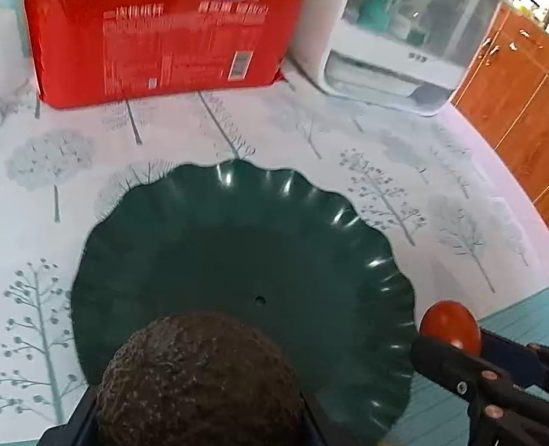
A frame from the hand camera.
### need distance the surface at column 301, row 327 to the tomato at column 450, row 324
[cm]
11.5cm

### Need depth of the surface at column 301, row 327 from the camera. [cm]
24.5cm

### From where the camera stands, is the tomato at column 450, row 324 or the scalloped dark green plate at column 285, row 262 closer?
the tomato

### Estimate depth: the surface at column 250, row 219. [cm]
28.8cm

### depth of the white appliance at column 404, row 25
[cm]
41.4cm

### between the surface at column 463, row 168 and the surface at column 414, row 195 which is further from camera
the surface at column 463, row 168

